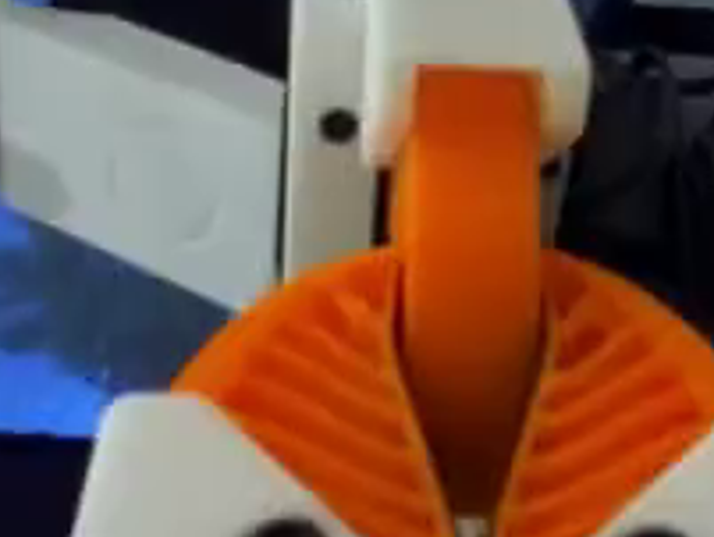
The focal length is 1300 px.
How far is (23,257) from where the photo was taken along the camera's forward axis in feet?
9.027

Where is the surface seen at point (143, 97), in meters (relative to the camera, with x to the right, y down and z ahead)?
(-0.049, -0.040, 0.305)

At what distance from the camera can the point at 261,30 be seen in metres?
0.331

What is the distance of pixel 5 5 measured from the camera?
12.33 inches

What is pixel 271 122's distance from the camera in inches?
11.65

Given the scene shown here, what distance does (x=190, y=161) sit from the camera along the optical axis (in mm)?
307

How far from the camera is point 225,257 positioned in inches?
12.30

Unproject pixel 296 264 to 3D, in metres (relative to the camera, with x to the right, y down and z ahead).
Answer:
(-0.013, -0.001, 0.283)

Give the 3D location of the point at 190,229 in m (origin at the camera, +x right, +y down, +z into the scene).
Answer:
(-0.040, -0.010, 0.314)

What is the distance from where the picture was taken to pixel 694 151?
1.371 feet

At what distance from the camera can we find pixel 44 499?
5.720ft

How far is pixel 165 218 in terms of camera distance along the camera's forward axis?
316 millimetres
